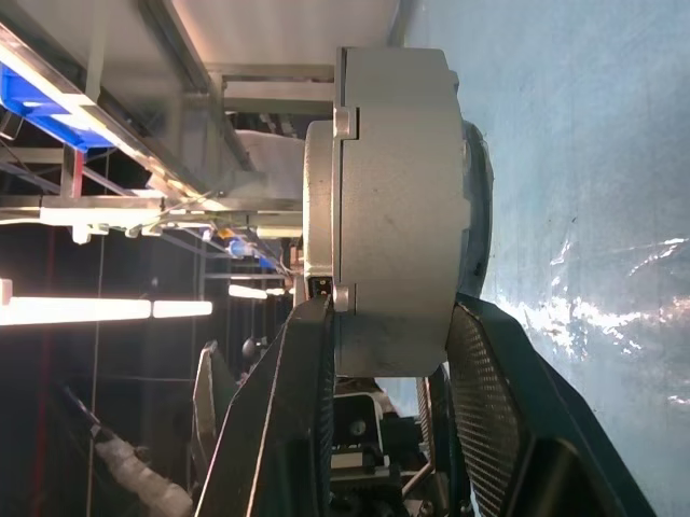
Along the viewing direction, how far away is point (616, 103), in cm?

The camera is 21.0 cm from point (616, 103).

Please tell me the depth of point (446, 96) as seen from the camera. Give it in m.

It's roughly 0.091 m from the lens.

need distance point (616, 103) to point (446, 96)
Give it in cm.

16.9 cm or so.

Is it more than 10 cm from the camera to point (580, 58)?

yes

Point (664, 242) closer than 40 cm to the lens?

yes

